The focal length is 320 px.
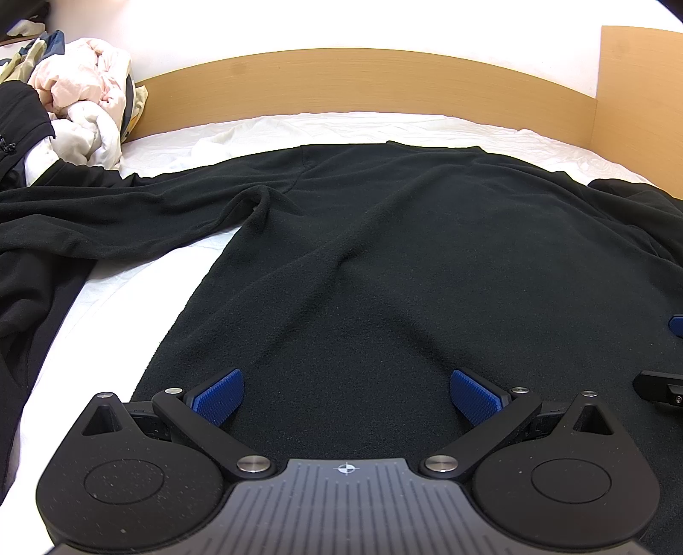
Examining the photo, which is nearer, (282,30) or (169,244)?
(169,244)

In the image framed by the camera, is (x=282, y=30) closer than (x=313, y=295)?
No

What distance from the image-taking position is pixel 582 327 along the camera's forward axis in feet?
0.538

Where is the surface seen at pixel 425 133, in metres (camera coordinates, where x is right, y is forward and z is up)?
(0.175, 0.645, 0.357)

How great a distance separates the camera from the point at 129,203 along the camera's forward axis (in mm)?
266

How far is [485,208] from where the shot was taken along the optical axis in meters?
0.306

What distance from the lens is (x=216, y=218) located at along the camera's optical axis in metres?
0.274

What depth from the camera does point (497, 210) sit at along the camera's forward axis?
0.303m

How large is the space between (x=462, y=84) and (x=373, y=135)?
470 millimetres

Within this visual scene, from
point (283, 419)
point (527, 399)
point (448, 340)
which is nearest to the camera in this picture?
point (527, 399)

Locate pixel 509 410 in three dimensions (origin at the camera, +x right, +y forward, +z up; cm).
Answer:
(4.8, 8.2, -3.6)

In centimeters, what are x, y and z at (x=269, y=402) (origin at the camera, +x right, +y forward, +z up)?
(-3.6, 13.9, -5.2)

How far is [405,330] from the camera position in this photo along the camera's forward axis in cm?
16.5

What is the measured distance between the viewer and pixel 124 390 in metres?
0.135

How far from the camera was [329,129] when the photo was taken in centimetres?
65.8

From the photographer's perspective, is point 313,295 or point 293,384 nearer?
point 293,384

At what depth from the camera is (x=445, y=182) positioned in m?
0.359

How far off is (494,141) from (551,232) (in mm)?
508

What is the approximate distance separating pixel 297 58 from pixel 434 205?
0.796 meters

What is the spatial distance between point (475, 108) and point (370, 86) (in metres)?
0.336

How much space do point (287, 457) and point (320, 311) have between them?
0.083 metres

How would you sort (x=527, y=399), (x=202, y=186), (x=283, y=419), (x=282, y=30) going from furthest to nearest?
(x=282, y=30)
(x=202, y=186)
(x=283, y=419)
(x=527, y=399)

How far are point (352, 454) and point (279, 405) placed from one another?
0.041m
